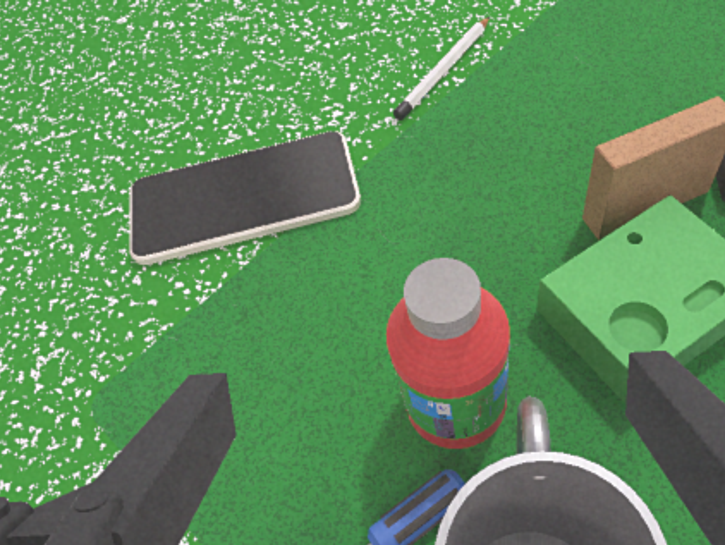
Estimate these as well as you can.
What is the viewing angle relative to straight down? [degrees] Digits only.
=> 36
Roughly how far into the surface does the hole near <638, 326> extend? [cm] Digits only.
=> 0.9
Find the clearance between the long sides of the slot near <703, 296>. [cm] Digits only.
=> 1.0
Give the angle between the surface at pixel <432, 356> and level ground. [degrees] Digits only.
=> 58
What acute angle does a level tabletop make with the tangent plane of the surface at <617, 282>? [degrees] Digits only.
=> 0
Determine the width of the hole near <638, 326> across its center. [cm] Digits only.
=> 2.9
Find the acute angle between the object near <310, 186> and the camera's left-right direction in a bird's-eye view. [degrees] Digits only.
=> 11
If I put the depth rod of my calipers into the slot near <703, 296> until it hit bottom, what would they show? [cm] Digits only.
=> 0.5
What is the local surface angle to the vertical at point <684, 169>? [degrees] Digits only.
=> 0
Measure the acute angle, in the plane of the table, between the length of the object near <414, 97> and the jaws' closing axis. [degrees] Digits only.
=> 53
